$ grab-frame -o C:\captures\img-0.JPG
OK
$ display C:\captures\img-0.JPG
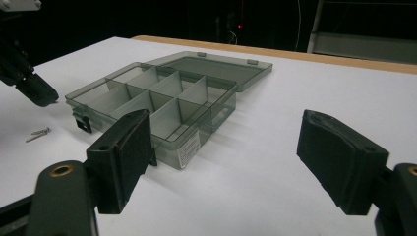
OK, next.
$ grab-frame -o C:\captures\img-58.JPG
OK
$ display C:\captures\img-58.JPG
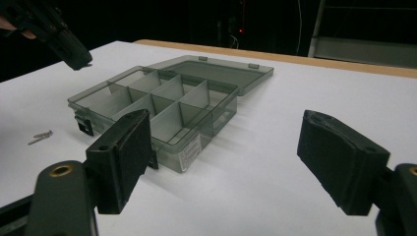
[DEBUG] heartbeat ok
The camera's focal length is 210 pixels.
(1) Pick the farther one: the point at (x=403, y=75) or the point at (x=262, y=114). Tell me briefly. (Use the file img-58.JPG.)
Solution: The point at (x=403, y=75) is further.
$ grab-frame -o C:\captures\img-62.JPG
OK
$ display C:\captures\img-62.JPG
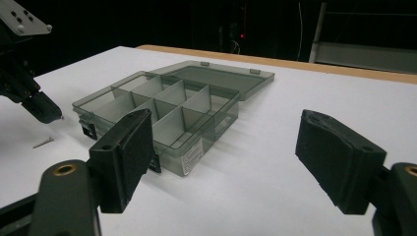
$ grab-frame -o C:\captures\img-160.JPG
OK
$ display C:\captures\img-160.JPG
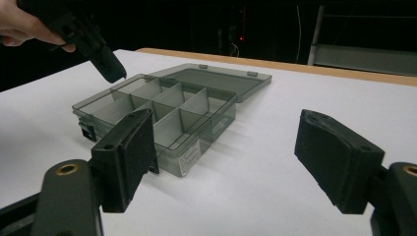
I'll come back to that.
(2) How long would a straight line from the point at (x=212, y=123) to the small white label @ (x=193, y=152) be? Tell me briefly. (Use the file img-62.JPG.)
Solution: It comes to 4 cm.
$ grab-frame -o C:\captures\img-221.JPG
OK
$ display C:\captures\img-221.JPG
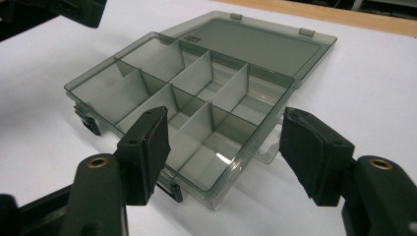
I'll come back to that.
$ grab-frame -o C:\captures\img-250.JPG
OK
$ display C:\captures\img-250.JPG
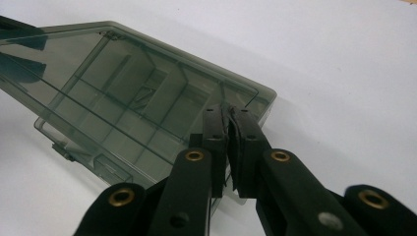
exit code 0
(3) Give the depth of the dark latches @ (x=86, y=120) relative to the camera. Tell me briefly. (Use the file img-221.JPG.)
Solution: Approximately 21 cm.
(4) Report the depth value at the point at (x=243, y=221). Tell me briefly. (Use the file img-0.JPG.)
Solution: It's 17 cm away.
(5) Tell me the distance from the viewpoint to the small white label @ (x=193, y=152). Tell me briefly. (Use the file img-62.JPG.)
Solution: Somewhere near 22 cm.
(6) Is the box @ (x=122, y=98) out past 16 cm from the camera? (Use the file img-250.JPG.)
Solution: yes
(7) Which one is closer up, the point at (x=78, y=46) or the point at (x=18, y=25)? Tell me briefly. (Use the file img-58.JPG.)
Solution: I'd say the point at (x=18, y=25).
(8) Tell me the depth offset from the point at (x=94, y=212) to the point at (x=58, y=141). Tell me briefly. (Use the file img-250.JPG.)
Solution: Depth difference is 15 cm.
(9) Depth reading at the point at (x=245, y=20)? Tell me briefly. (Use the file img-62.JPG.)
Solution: The depth is 183 cm.
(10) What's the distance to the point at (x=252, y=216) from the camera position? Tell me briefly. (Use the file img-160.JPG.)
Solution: It's about 19 cm away.
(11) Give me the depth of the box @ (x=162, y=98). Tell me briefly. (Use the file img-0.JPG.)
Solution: Around 27 cm.
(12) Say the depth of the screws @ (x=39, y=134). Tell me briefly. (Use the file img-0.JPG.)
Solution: The depth is 29 cm.
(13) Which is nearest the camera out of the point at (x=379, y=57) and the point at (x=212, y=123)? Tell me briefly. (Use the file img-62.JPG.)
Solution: Pretty sure it's the point at (x=212, y=123).
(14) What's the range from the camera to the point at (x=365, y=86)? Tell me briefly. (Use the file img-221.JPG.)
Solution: 23 cm, roughly.
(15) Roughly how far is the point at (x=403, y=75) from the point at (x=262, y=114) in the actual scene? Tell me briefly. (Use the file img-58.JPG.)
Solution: Straight line: 28 cm.
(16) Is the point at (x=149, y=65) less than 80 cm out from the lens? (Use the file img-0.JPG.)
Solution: yes
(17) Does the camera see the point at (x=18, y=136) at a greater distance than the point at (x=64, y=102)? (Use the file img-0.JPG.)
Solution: no
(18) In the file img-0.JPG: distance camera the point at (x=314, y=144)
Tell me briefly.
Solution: 9 cm from the camera.
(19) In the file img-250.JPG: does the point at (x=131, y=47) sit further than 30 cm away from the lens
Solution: no
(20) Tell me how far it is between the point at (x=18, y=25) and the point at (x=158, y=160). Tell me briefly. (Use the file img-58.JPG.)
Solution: Somewhere around 19 cm.
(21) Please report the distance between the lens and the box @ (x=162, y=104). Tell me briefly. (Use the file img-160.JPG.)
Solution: Looks like 28 cm.
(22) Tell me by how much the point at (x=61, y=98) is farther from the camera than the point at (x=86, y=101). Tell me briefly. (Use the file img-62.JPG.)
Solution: 10 cm farther.
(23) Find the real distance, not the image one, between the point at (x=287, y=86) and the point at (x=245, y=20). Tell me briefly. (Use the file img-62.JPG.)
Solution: Approximately 167 cm.
